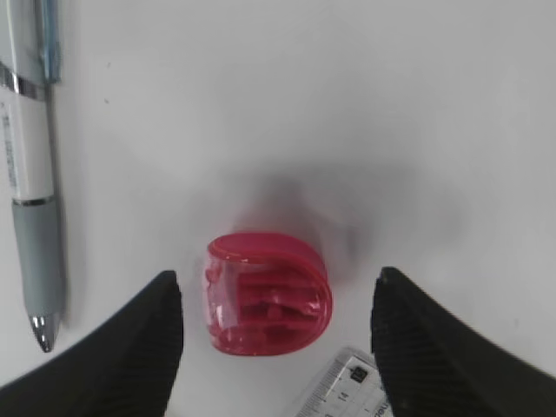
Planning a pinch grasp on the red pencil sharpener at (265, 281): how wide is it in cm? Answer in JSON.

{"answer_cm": 4}

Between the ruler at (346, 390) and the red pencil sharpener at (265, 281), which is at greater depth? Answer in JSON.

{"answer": "ruler"}

